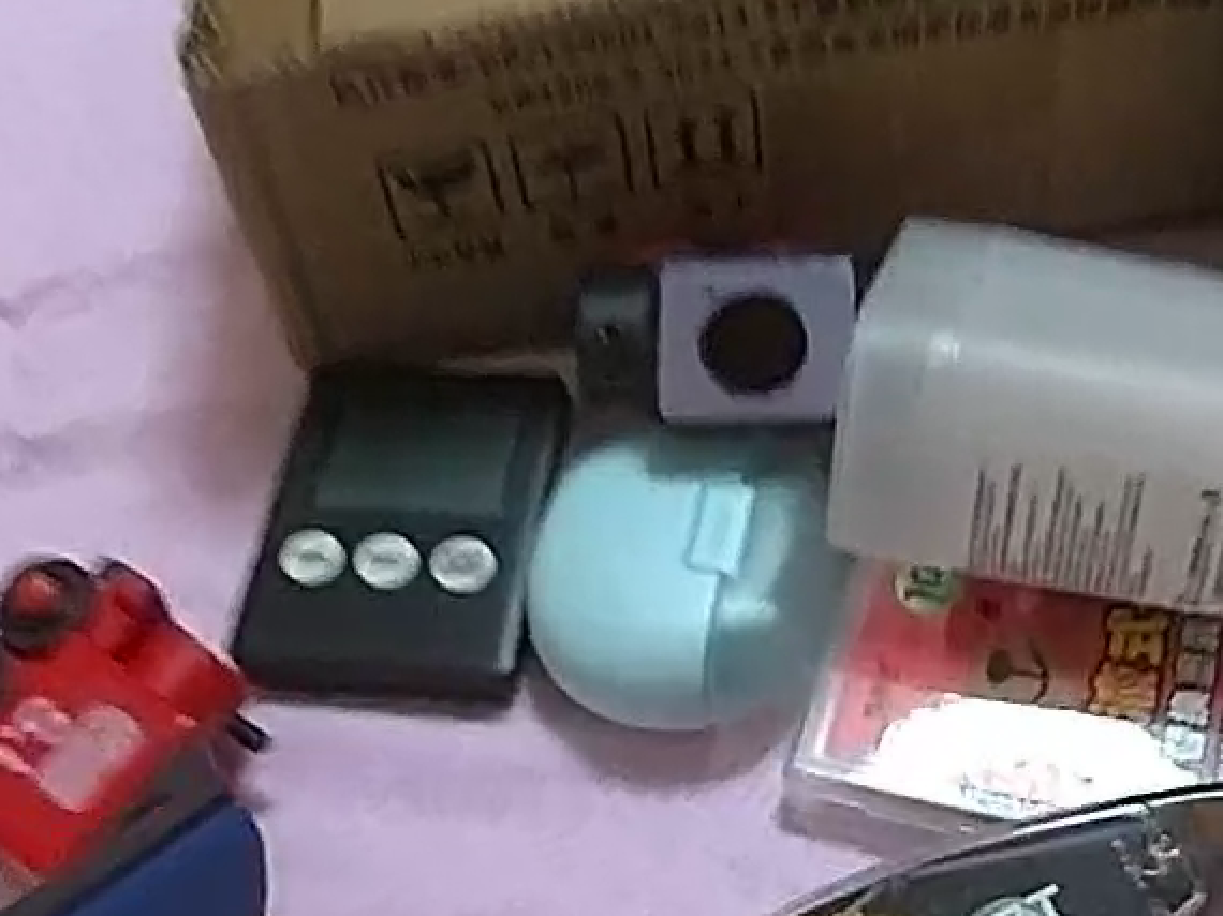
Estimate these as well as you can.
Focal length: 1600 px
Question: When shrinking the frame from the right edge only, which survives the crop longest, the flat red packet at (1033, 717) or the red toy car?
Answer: The red toy car

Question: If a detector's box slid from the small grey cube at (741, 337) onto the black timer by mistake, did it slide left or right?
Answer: Left

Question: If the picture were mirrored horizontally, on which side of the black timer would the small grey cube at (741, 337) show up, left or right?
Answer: Left

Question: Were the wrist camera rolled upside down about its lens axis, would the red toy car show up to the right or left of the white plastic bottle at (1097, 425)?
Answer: Right

